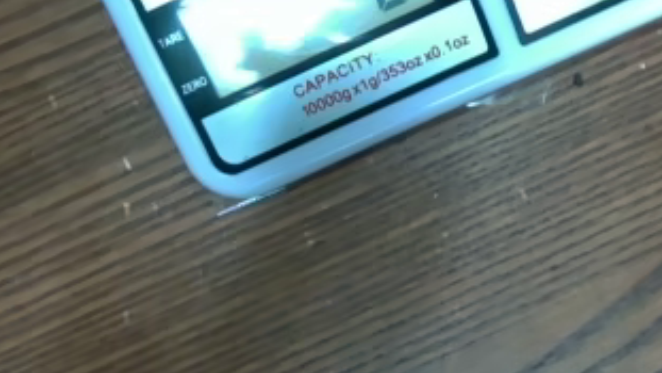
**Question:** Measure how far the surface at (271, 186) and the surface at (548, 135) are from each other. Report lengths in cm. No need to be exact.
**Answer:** Straight line: 7cm.

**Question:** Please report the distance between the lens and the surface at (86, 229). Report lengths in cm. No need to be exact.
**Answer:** It's roughly 18cm from the lens.

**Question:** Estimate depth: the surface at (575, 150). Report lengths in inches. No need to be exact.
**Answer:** Depth: 7in.

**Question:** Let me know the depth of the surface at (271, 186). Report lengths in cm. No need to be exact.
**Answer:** Close to 16cm.

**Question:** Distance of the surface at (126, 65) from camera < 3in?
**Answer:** No

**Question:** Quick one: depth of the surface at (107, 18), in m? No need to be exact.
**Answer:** Somewhere near 0.17m.

